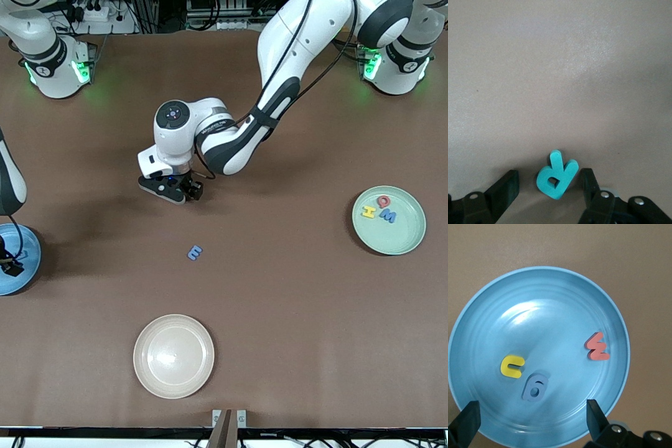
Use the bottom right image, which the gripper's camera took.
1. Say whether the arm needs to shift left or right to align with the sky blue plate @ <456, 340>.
Left
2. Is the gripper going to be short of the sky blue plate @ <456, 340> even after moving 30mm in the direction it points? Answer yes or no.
No
